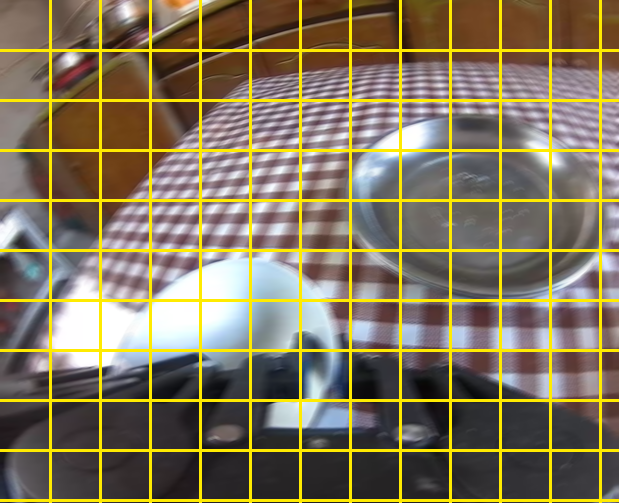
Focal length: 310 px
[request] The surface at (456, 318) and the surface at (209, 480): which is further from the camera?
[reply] surface at (456, 318)
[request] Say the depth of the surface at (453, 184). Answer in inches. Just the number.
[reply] 9.9
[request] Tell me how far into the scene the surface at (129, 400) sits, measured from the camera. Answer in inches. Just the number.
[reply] 2.5
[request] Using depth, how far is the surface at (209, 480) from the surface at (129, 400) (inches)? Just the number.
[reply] 1.3
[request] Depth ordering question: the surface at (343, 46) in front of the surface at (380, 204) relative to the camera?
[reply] No.
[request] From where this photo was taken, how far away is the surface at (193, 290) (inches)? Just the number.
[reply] 6.8
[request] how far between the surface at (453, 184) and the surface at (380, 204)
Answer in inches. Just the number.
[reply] 2.9
